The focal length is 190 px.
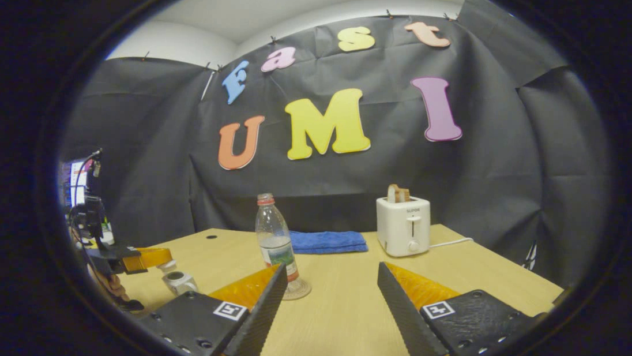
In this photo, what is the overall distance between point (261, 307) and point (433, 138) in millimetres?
738

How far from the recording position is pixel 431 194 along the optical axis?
1.958 ft

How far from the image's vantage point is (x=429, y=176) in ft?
1.955

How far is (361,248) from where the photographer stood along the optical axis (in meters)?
0.522

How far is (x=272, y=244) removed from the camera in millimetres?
310

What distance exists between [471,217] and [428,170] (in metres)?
0.288

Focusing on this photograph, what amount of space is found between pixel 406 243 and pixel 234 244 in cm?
64.7

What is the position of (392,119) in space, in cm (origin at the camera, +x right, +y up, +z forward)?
(30.1, 27.1, 65.5)

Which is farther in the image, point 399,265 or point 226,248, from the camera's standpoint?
point 226,248

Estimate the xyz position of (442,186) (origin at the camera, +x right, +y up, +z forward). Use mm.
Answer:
(477, -33, 577)

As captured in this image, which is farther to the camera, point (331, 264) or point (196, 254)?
point (196, 254)

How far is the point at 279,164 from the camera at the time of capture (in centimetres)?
83.3

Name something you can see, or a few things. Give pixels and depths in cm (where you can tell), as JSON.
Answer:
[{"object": "bottle", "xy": [274, 240], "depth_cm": 31.1}, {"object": "white toaster", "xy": [403, 226], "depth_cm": 41.6}, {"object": "small pale teapot", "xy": [179, 282]}]

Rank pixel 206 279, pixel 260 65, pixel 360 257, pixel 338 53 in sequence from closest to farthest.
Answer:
1. pixel 206 279
2. pixel 360 257
3. pixel 338 53
4. pixel 260 65

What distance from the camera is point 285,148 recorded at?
831 millimetres

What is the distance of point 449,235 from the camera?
483 millimetres

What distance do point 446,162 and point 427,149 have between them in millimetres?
94

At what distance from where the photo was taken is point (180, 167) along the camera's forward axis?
104.5 cm
